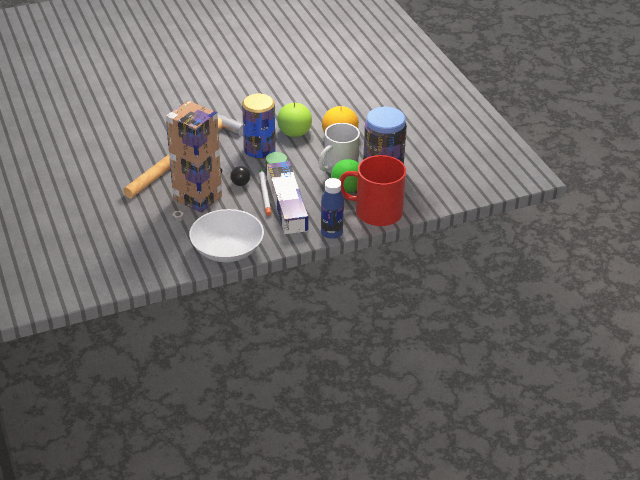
Q: Please tell me the depth of the jar near (385, 133) as seen from the camera.
a) 398cm b) 734cm c) 117cm d) 216cm
A: d) 216cm
Q: Need depth of the box near (287, 197) from the camera.
a) 305cm b) 107cm c) 152cm d) 215cm
A: d) 215cm
Q: Check: the can near (258, 125) nearer than 100cm to camera?
a) No b) Yes
A: a) No
Q: What's the distance from my viewpoint to the ball near (240, 176)?
a) 123cm b) 398cm c) 221cm
A: c) 221cm
Q: Is the distance from the camera to pixel (217, 103) smaller than the distance from the camera to pixel (158, 269)?
a) Yes b) No
A: b) No
